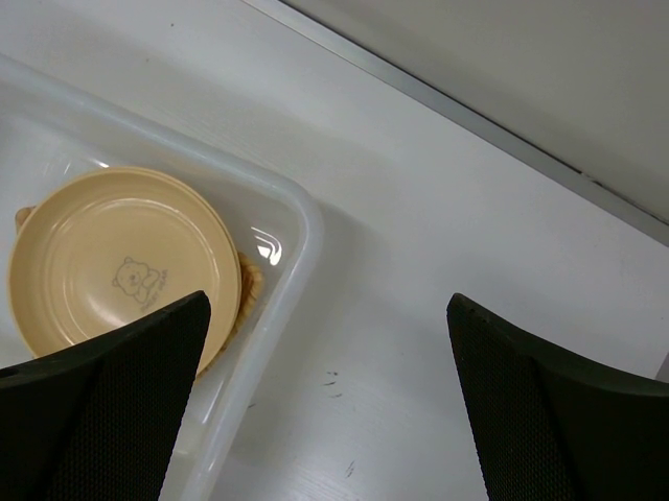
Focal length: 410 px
Distance from the point at column 299, row 379 to the point at column 603, row 262 in centimetres? Answer in JSON.
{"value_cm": 34.2}
I need the actual distance from the point at column 473, row 391 to the point at column 81, row 412, not the on-screen one. Use centimetres. Answer in JSON.
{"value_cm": 9.8}
camera to the point at column 299, row 379 distance pls
Use centimetres. Answer in JSON.
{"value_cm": 41.4}
Give the 3D distance separating the point at column 617, row 228 and the point at column 365, row 123. Use centimetres. Answer in JSON.
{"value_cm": 29.2}
